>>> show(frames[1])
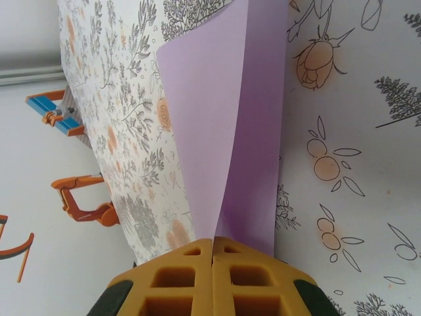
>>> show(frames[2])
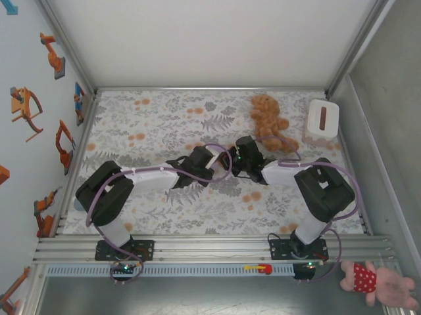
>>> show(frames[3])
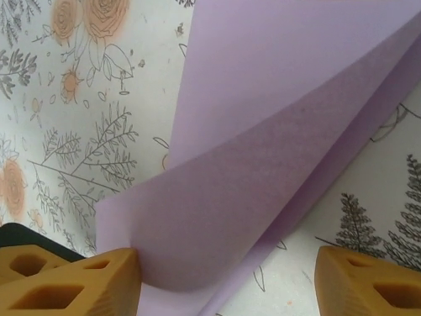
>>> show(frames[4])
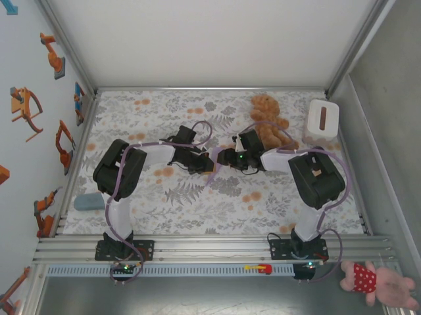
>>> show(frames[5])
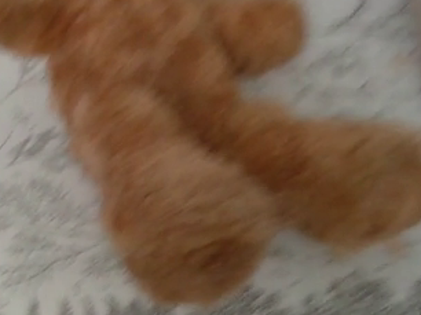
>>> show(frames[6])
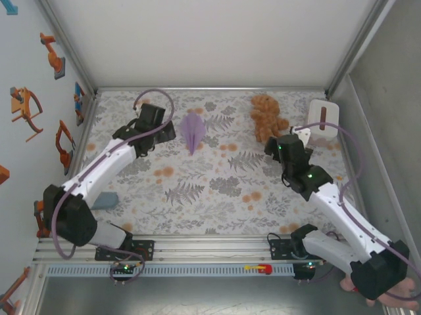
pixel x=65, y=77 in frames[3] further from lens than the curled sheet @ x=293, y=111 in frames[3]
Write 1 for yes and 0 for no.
1
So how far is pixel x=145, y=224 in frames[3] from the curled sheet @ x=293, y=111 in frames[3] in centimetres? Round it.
Approximately 5 cm.
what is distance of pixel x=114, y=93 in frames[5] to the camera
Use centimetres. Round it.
25 cm.
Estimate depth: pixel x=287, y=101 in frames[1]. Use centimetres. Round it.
Somewhere near 12 cm.
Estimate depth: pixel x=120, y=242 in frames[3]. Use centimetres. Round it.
Depth: 10 cm.
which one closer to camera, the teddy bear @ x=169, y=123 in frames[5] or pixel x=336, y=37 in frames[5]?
Going with the teddy bear @ x=169, y=123 in frames[5].
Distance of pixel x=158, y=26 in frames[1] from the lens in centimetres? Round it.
Its depth is about 20 cm.
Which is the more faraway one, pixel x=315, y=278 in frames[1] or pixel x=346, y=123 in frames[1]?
Pixel x=315, y=278 in frames[1] is the farther one.
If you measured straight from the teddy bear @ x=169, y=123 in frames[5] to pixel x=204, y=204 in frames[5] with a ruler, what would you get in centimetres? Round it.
Around 6 cm, point to point.
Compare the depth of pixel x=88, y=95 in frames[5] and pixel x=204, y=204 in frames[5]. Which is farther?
The more distant is pixel x=88, y=95 in frames[5].
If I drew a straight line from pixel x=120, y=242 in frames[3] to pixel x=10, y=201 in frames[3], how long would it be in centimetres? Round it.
Roughly 21 cm.
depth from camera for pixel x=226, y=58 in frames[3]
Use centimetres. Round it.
That's 11 cm.
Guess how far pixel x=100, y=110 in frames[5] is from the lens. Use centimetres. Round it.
The depth is 25 cm.
